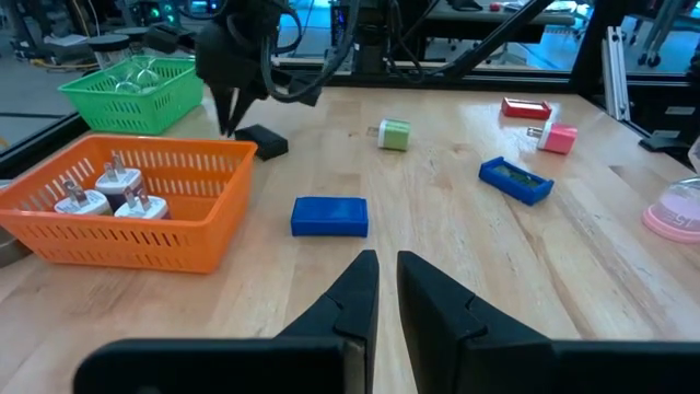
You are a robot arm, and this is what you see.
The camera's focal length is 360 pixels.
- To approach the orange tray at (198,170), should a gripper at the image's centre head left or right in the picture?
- left
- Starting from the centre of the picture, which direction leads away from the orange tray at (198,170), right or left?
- right
